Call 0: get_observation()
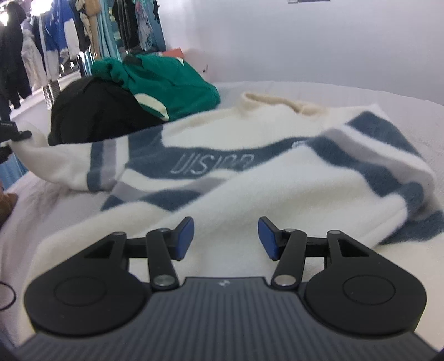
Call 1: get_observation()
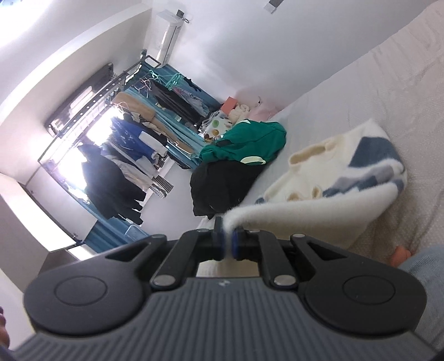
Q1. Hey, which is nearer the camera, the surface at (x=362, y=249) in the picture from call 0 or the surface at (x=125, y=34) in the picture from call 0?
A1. the surface at (x=362, y=249) in the picture from call 0

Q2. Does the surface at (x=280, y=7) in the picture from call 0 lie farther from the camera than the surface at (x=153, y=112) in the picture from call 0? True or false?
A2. true

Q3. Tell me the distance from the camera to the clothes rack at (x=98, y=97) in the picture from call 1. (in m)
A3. 1.611m

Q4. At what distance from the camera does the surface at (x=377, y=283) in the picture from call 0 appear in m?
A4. 0.044m

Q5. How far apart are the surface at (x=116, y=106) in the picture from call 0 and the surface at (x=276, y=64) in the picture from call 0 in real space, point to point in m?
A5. 1.499m

